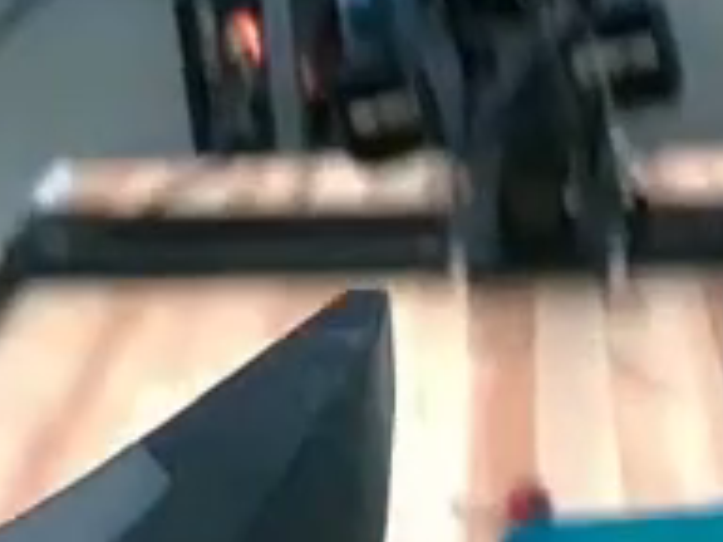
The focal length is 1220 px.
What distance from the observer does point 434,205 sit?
0.91 m

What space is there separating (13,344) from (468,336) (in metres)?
0.29

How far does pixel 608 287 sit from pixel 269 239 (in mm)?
245

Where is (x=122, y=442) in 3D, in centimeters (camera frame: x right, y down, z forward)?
(-13.4, 9.5, 72.7)

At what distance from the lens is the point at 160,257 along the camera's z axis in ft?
2.91

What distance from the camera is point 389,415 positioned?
0.10 meters

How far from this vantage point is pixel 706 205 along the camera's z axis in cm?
86.8

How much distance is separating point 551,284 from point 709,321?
0.365 feet

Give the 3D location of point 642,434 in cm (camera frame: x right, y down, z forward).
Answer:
(15.9, 9.1, 69.1)

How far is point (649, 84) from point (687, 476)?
21.0cm

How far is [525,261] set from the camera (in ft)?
2.77

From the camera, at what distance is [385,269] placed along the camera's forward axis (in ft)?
2.85

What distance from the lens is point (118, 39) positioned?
3630 millimetres

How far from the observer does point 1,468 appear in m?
0.72

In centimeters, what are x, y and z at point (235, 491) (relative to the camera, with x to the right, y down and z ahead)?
(-0.7, 1.2, 7.1)

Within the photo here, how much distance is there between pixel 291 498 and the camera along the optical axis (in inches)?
2.94

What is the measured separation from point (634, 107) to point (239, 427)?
590 millimetres
